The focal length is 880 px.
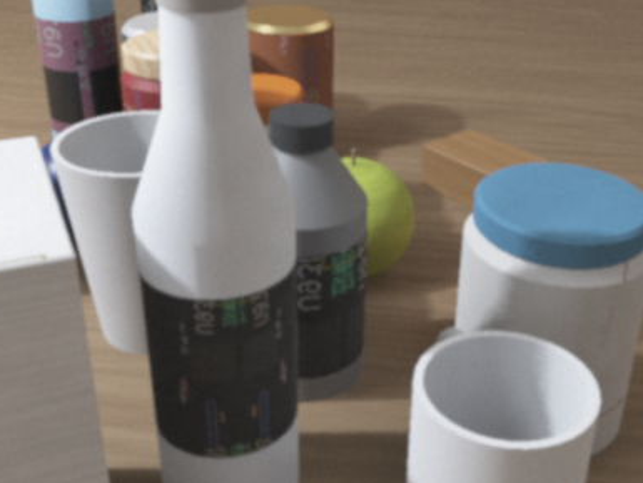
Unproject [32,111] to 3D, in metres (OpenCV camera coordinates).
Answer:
(-0.257, -0.116, 0.799)

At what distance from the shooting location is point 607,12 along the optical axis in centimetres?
113.2

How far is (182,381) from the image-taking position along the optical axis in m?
0.340

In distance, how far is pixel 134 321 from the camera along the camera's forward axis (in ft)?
1.539

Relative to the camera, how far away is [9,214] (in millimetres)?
275

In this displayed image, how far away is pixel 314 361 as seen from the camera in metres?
0.435

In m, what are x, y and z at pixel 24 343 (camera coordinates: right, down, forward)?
(-0.086, 0.029, 0.260)

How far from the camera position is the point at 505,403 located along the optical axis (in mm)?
356

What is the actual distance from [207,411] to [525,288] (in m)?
0.137

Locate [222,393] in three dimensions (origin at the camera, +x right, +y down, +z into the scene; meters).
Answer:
(-0.037, 0.058, 0.339)

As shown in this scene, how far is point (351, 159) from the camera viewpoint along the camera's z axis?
538mm

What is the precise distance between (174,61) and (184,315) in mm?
91

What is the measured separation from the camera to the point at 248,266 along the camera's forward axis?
0.316 metres

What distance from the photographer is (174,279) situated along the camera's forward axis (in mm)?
318

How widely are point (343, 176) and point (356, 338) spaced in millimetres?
87
